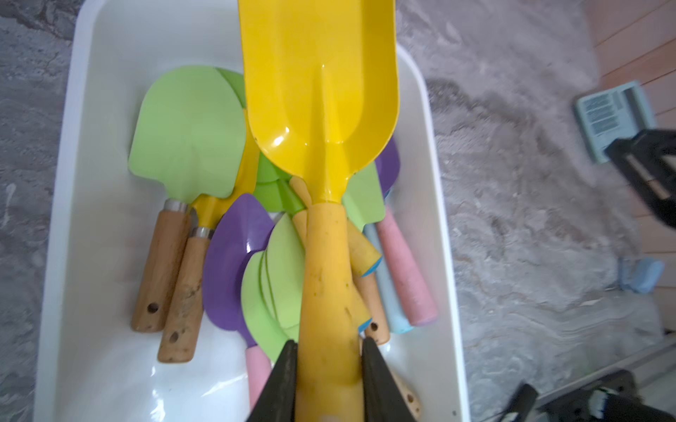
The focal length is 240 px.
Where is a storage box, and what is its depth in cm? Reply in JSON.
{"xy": [102, 377], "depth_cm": 13.0}
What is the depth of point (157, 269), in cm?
16.4
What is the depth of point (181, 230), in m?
0.18
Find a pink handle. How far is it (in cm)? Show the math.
Location: (416, 299)
Edges: (390, 272), (415, 261)
Apparent size = sqrt((415 - 390)^2 + (272 - 261)^2) = 27 px
True size: about 2.2 cm
Distance = focal length * true size / apparent size = 240 * 2.2 / 27 = 19.6 cm
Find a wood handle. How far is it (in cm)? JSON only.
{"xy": [172, 226], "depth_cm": 17.3}
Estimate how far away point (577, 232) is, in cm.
38.0
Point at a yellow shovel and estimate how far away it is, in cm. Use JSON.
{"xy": [318, 49], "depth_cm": 11.4}
